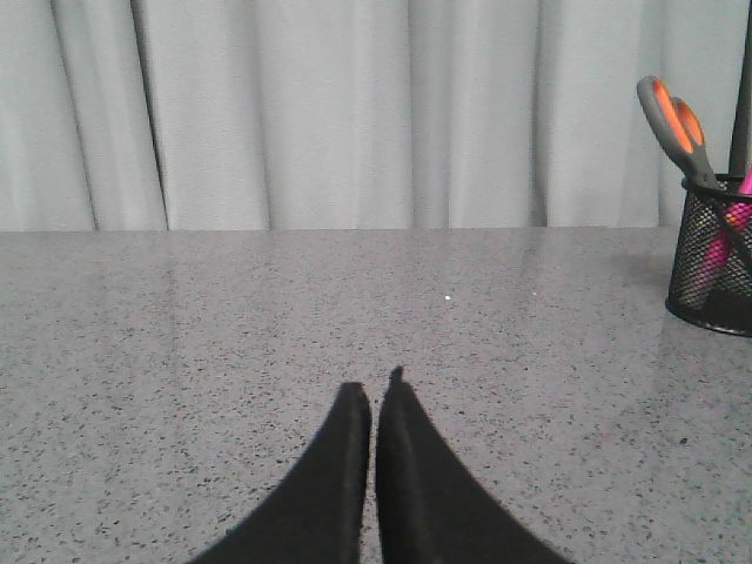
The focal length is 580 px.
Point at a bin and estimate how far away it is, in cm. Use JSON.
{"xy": [712, 253], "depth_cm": 39.5}
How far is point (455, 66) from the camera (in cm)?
59.3
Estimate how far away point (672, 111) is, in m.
0.420
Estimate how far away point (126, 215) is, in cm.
60.8
